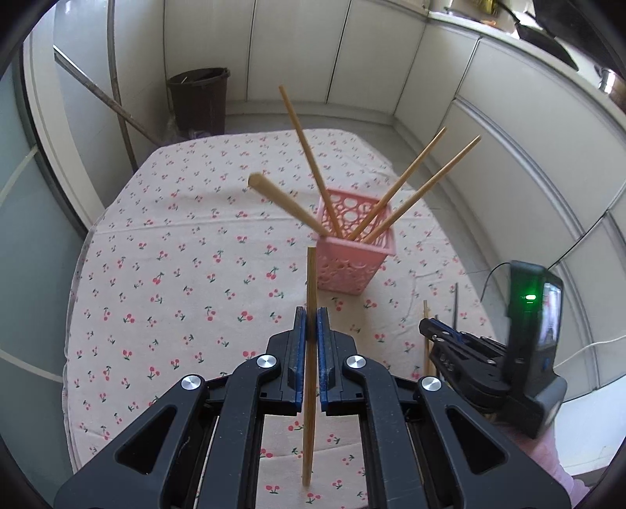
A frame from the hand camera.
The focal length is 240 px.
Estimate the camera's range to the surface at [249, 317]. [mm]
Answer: Around 262 mm
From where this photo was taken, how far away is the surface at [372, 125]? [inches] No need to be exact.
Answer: Around 47 in
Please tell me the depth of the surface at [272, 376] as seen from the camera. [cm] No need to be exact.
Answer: Around 7 cm
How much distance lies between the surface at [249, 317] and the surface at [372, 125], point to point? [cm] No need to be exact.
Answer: Around 130 cm
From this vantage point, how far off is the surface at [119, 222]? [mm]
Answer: Around 300 mm
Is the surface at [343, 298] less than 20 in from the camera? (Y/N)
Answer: Y
